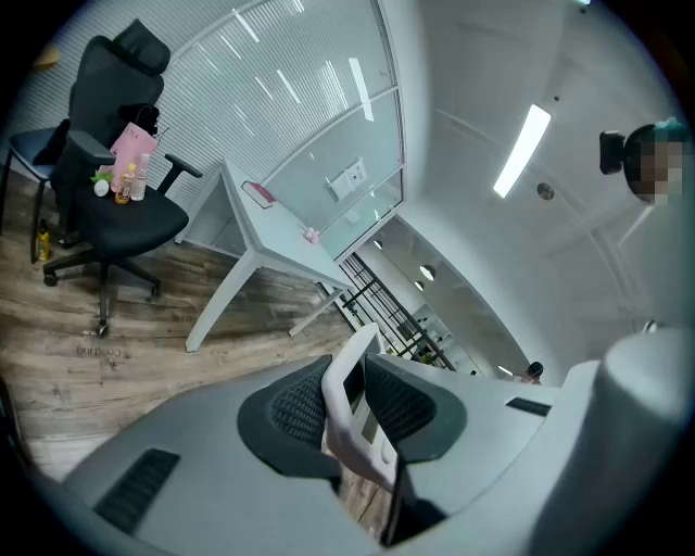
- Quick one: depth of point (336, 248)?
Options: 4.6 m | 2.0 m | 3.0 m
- 3.0 m
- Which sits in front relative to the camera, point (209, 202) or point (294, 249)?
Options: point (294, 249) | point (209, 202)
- point (294, 249)
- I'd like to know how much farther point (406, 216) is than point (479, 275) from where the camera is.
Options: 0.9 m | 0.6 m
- 0.6 m
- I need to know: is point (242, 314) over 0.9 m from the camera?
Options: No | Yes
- Yes
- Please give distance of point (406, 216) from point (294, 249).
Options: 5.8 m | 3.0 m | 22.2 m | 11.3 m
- 3.0 m
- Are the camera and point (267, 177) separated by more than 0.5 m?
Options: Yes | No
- Yes
